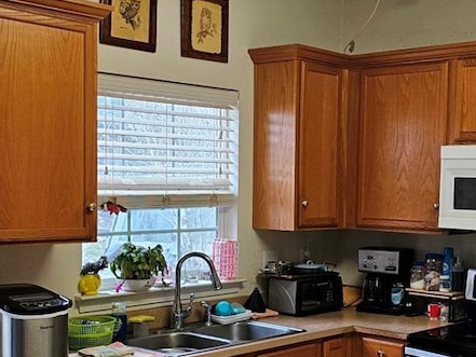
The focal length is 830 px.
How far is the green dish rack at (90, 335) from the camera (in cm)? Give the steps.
Opposite edges: (68, 333), (116, 333)
Real size ~ 19.3 cm
Size in pixels = 116 - 68 = 48 px
Distance from the camera = focal length * real size / size in pixels = 830 * 19.3 / 48 = 333.7 cm
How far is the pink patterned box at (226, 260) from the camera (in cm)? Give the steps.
Opposite edges: (224, 238), (224, 282)
Real size ~ 22.4 cm
Size in pixels = 282 - 238 = 44 px
Distance from the camera = focal length * real size / size in pixels = 830 * 22.4 / 44 = 422.5 cm
